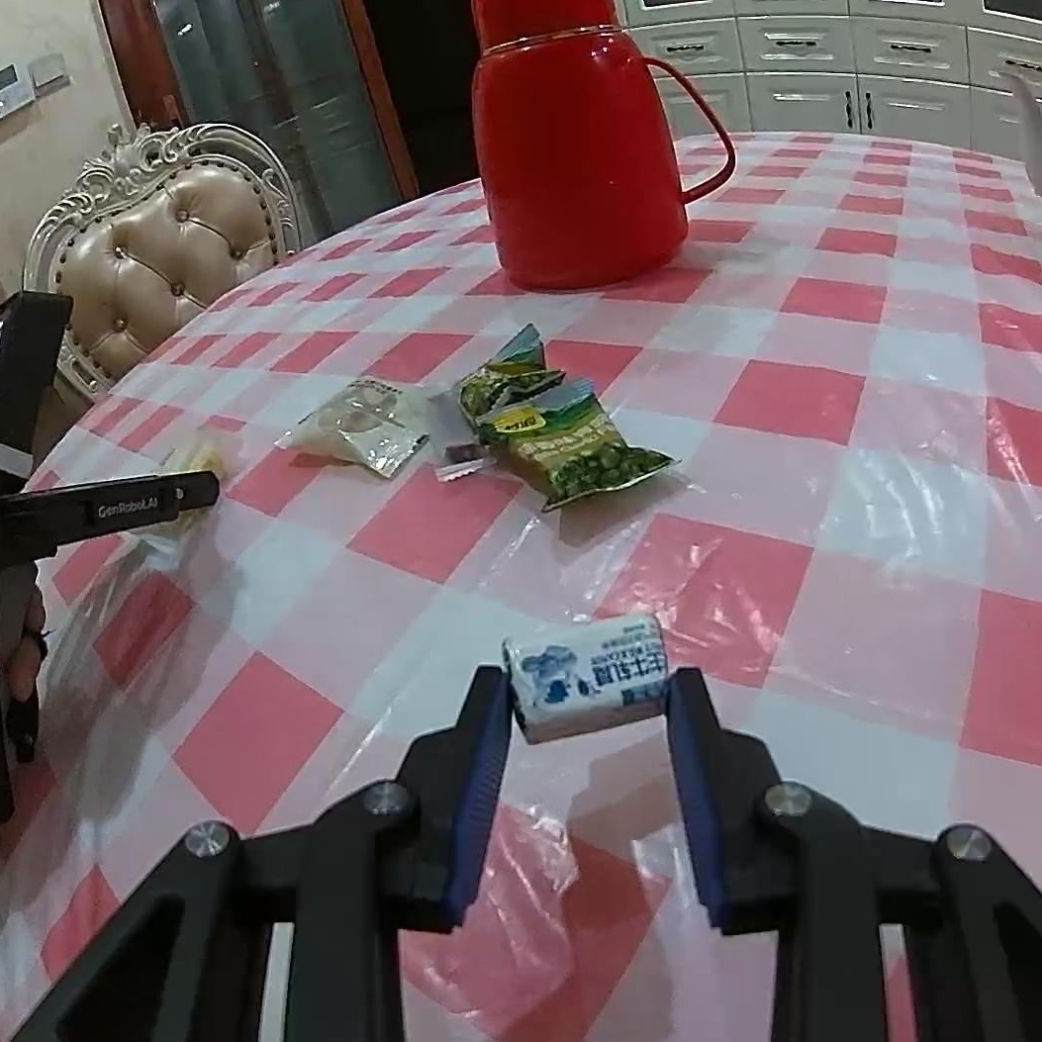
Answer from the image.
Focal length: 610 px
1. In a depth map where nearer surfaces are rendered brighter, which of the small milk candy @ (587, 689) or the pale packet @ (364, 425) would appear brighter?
the small milk candy
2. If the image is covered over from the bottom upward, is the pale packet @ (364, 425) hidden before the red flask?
yes
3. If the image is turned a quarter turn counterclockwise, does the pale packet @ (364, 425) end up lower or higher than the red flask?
lower
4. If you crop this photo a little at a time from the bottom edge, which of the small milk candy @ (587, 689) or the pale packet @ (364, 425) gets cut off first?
the small milk candy
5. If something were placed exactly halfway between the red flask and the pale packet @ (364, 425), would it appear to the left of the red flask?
yes
